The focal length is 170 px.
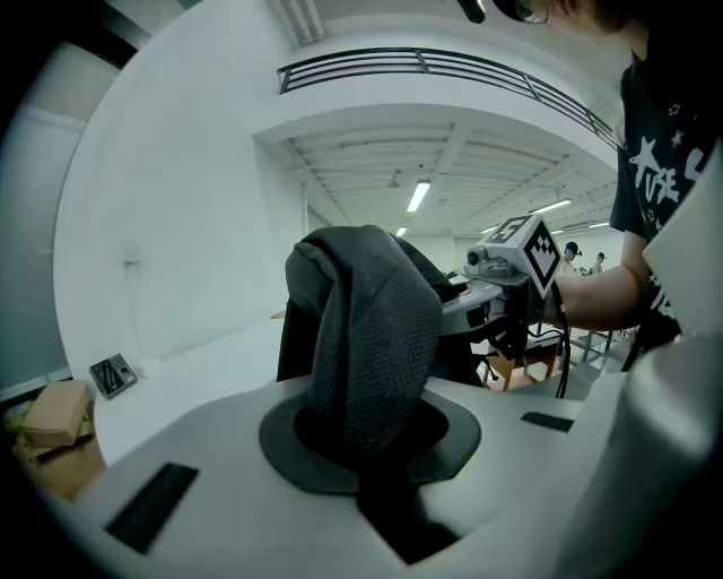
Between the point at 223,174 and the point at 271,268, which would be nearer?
the point at 223,174

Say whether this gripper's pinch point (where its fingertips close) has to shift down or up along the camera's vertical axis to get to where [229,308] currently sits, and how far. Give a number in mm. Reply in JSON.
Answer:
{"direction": "down", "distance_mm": 88}

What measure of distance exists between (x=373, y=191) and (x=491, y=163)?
212.7cm

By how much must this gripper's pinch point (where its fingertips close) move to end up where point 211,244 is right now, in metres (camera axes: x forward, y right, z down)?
(0.734, -0.953, -0.321)

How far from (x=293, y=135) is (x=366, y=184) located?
1.798m

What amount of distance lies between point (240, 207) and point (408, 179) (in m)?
2.600

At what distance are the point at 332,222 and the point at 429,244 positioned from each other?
10.295 ft

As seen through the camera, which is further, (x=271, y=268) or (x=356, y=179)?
(x=356, y=179)

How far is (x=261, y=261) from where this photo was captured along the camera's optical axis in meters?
1.382

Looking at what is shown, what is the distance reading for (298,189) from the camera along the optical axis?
2.117 m

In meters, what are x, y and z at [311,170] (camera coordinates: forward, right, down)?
(2.217, -0.777, -1.773)

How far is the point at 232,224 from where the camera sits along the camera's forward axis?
101.5 cm

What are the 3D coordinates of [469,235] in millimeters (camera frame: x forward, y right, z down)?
(5070, 3598, -1745)

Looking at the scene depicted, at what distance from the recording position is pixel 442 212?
4.140m

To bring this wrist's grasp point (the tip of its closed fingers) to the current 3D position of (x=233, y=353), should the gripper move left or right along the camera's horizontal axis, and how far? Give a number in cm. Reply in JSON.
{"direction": "left", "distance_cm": 62.0}

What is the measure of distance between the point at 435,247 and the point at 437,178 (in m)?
3.216

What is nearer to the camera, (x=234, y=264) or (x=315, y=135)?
(x=234, y=264)

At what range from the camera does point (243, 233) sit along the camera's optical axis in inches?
44.79

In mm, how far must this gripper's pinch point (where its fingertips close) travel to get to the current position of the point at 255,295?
1482

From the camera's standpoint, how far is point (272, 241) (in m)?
1.564

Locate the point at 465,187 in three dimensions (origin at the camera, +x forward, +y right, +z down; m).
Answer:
(2.718, 1.997, -1.943)

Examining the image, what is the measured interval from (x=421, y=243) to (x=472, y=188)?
2.587m

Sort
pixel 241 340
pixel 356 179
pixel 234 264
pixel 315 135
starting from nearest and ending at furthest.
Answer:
pixel 241 340, pixel 234 264, pixel 315 135, pixel 356 179

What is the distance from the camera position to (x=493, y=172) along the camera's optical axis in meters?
2.078

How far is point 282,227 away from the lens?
5.791 ft

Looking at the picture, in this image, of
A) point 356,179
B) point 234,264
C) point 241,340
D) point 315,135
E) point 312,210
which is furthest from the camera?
point 312,210

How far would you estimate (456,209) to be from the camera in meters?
3.939
